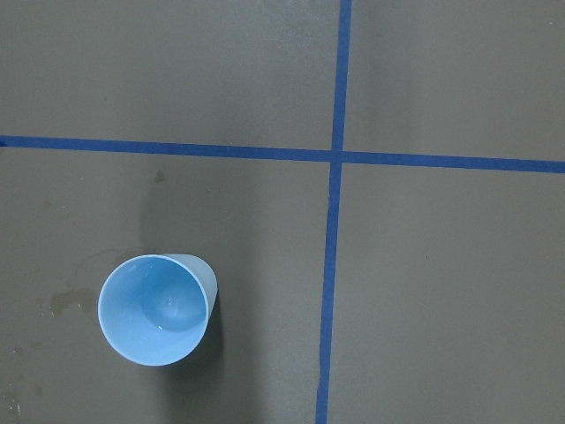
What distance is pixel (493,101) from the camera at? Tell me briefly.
Its depth is about 0.349 meters.

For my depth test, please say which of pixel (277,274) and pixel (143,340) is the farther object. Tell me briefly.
pixel (277,274)

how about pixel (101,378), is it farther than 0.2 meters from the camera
Yes.

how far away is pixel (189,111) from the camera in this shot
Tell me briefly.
Roughly 0.358 meters.

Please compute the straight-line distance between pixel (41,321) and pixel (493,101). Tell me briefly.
approx 0.444 meters

